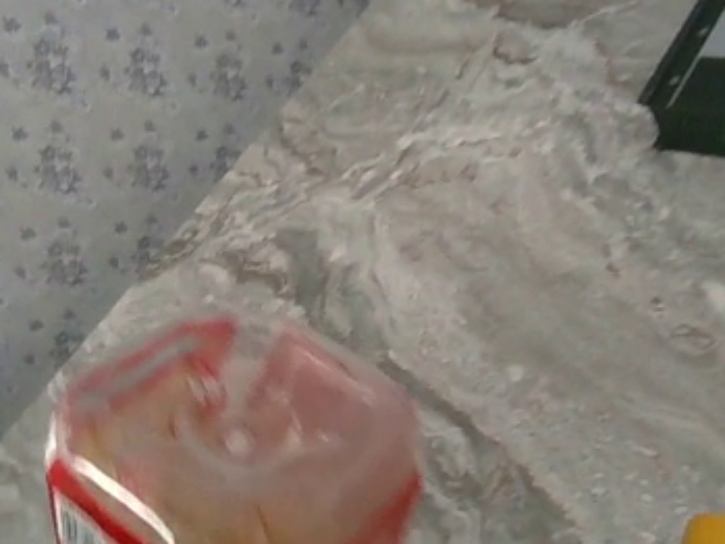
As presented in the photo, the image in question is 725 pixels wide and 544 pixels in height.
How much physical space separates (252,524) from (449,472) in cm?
34.6

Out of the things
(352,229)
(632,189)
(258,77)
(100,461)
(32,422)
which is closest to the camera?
(100,461)

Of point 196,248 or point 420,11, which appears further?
point 420,11

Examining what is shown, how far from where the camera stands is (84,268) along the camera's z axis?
0.72 metres

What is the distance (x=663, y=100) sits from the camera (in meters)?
0.47

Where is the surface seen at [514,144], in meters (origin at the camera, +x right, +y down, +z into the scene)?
(0.104, -0.089, 0.571)

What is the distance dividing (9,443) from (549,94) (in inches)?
19.81

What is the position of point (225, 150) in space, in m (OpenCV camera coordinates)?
(-0.134, -0.118, 0.780)

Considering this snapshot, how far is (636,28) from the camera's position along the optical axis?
579 mm

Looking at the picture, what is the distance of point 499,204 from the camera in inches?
21.45

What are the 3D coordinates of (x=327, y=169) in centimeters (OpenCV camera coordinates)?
(-2.9, -8.3, 65.4)

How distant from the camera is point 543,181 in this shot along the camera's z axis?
1.769 feet

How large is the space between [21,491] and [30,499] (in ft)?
0.05

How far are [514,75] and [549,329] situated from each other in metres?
0.23

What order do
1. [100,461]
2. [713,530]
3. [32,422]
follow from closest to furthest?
[713,530] < [100,461] < [32,422]

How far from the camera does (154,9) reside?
687mm

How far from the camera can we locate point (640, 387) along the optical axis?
428 mm

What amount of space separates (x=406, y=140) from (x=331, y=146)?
2.82 inches

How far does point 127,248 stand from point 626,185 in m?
0.45

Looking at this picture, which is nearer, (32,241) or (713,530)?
(713,530)

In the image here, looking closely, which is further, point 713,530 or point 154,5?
point 154,5

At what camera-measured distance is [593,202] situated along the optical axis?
1.672 feet

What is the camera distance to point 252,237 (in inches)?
25.52
